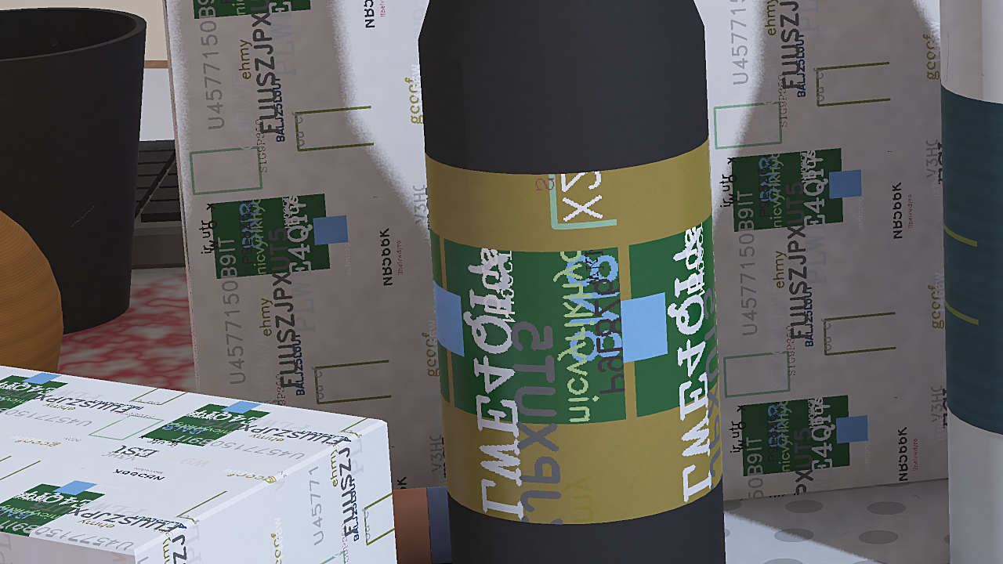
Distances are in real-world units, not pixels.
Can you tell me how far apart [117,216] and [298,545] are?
35.9 cm

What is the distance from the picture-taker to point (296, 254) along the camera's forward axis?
2.387 feet

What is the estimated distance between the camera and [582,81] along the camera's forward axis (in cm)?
61.0

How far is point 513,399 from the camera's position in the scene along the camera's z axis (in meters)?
0.631

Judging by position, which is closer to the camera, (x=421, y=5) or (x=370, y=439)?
(x=370, y=439)

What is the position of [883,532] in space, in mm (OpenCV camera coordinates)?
(92, 60, 733)

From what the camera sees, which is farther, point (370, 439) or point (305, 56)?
point (305, 56)

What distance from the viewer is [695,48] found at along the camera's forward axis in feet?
2.054

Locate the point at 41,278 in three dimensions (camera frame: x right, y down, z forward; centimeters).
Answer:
(-12.3, -0.1, 81.3)

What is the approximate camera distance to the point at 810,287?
74.8 cm

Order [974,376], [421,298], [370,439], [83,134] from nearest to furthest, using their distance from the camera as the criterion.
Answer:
[370,439] → [974,376] → [421,298] → [83,134]

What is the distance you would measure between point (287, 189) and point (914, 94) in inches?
6.03

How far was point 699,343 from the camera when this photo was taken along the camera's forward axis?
0.639 m

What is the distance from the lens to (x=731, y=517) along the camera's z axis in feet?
2.459

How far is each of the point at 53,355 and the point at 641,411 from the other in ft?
0.786

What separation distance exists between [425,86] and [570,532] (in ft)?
0.320

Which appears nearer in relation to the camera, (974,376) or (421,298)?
(974,376)

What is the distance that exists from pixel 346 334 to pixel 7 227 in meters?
0.127

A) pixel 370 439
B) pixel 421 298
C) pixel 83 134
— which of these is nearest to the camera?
pixel 370 439

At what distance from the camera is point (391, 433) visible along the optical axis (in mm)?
742

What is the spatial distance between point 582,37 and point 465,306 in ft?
0.209

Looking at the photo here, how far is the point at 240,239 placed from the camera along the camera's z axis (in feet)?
2.378

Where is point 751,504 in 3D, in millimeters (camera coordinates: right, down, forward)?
(62, 55, 757)
